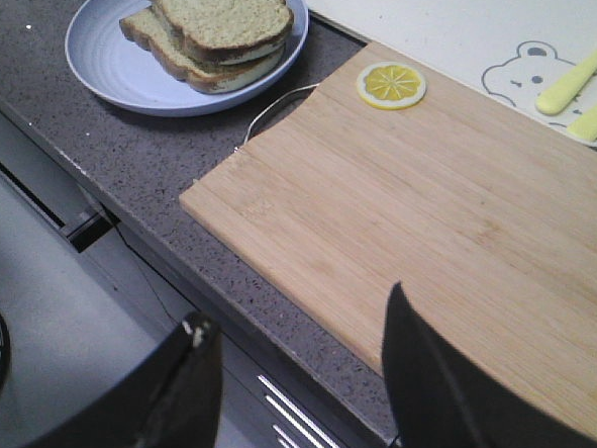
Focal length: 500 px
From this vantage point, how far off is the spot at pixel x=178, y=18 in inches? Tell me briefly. 16.5 inches, roughly.
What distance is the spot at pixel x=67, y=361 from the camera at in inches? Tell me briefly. Maybe 46.3 inches.
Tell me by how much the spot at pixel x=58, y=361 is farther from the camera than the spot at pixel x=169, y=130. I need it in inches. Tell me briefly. Approximately 29.5 inches.
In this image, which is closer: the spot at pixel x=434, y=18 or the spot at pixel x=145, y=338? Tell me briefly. The spot at pixel x=434, y=18 is the nearer one.
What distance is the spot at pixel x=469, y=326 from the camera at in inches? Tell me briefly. That's 12.1 inches.
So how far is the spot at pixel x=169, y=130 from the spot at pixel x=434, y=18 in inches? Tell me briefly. Around 11.3 inches.
